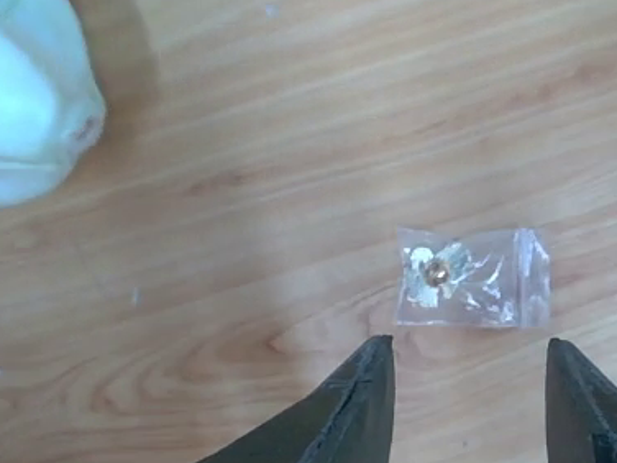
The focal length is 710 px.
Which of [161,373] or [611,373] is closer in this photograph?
[611,373]

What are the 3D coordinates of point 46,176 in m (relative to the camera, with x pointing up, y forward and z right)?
(0.018, 0.264, -0.085)

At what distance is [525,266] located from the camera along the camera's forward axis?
276 millimetres

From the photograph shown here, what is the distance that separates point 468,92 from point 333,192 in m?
0.067

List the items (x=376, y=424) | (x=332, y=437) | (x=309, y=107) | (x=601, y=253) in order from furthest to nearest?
(x=309, y=107), (x=601, y=253), (x=376, y=424), (x=332, y=437)

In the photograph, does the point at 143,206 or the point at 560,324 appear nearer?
the point at 560,324

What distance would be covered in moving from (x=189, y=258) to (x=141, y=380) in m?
0.054

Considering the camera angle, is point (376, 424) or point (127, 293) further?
point (127, 293)

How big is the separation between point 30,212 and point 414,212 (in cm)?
15.3

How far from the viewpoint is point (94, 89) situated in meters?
0.267

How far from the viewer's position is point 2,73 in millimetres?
242

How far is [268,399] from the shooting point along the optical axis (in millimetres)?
299

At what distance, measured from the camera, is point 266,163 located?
295 mm

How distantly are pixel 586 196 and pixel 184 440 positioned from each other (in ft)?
0.632

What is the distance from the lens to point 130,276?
308mm

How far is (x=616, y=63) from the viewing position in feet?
0.871

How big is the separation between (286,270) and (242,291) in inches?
0.79

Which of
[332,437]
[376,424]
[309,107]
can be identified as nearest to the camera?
[332,437]

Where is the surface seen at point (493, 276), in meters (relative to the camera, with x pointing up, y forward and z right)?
(-0.018, 0.278, 0.074)

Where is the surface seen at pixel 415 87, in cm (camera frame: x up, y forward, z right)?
(5.7, 28.2, 4.3)

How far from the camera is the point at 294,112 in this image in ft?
0.957

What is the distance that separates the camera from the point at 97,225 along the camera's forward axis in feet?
1.014

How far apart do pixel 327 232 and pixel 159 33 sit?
0.100 metres
